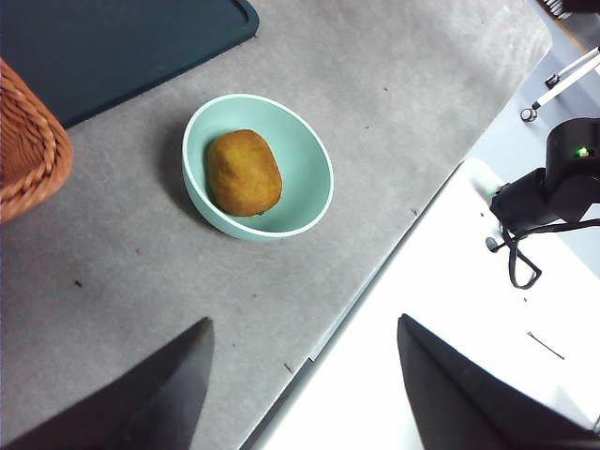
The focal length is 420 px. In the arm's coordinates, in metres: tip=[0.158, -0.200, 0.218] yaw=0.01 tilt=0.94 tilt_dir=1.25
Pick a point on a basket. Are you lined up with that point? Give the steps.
Basket: pixel (36, 152)
Going straight down, the gripper lands at: (187, 405)
Offset right in the image ≈ -0.115 m
Offset up in the image ≈ 0.122 m
Image right, in the arm's axes = (cos(yaw), sin(yaw)) = (cos(0.01), sin(0.01)) = (1.000, 0.010)
Image up, in the arm's axes = (-sin(yaw), cos(yaw)) = (-0.010, 1.000)
Move = offset right × image right + offset up × image up = -0.115 × (1.000, 0.010) + 0.122 × (-0.010, 1.000) = (-0.116, 0.121) m
New position = tip + move = (0.158, -0.200) + (-0.116, 0.121) = (0.042, -0.079) m
Length of the move = √((-0.116)² + 0.121²) = 0.168 m
Lined up (within 0.02 m)? 0.168 ≥ 0.02, so no
